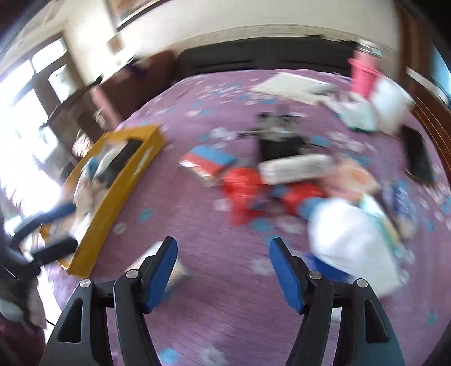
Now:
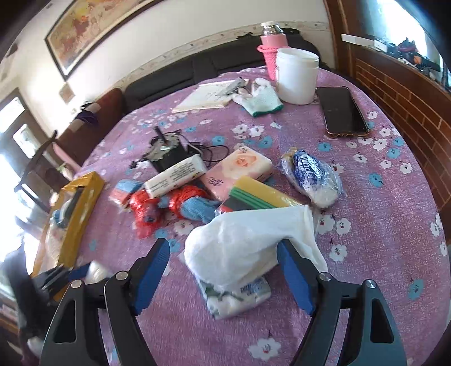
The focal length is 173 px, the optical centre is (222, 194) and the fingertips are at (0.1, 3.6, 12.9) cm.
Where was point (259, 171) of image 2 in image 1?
[371, 191]
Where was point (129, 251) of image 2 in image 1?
[214, 237]
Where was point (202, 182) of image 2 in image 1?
[319, 184]
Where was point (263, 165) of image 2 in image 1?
[374, 187]
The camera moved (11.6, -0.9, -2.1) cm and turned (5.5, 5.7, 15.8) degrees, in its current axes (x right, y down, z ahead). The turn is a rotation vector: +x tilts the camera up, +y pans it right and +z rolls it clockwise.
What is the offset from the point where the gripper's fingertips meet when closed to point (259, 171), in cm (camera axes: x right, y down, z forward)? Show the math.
In image 1: (371, 191)
Lens distortion: too large to triangulate
Depth by eye ≈ 19.5 cm
Right of the camera = (x - centre x) * depth / focal length = (259 - 222) * 19.5 / 173 = 4.2 cm
Down from the camera = (y - centre y) * depth / focal length = (171 - 194) * 19.5 / 173 = -2.6 cm
From the fingertips = (right, down, depth) - fingertips = (4.2, -2.6, 19.5) - (0.1, 3.6, 12.9) = (4.1, -6.2, 6.6) cm
Would the fingertips close on that exact spot? no
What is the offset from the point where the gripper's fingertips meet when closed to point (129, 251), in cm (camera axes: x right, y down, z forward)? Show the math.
In image 1: (214, 237)
Lens distortion: too large to triangulate
Depth by eye ≈ 20.9 cm
Right of the camera ≈ -13.1 cm
Down from the camera ≈ 8.0 cm
From the fingertips = (right, down, depth) - fingertips = (-13.1, 8.0, 20.9) - (0.1, 3.6, 12.9) = (-13.2, 4.4, 8.0) cm
Would the fingertips close on that exact spot? no
